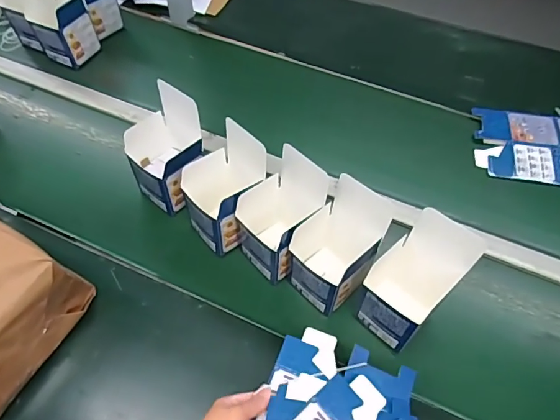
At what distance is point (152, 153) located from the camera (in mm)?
681

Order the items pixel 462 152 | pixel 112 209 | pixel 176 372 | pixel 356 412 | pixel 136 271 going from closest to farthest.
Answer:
pixel 356 412
pixel 176 372
pixel 136 271
pixel 112 209
pixel 462 152

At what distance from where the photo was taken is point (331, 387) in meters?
0.481

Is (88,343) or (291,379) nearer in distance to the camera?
(291,379)

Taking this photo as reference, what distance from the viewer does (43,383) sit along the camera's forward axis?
0.539m

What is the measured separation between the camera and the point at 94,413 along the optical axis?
0.526 metres

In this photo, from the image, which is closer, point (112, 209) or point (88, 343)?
point (88, 343)

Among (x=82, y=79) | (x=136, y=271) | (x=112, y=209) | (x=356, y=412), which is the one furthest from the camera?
(x=82, y=79)

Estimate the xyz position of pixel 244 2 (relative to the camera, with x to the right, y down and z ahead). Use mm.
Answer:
(-80, -473, 972)

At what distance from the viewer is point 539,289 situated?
0.632 meters

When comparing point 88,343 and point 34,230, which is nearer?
point 88,343

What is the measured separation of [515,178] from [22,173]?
837mm

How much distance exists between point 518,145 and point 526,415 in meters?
0.439

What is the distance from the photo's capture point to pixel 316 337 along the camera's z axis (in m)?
0.525

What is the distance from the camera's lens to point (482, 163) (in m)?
0.741

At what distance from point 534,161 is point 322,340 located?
1.640 feet

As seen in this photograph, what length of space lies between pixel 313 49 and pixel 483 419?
28.35 inches

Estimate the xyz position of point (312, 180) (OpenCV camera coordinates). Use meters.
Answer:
(0.041, -0.037, 0.537)

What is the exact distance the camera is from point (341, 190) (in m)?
0.535

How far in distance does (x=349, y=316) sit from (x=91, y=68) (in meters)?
0.703

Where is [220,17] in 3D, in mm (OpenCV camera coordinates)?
(-132, -429, 949)

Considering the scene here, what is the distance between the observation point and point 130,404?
530 mm

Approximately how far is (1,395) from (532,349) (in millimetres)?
662
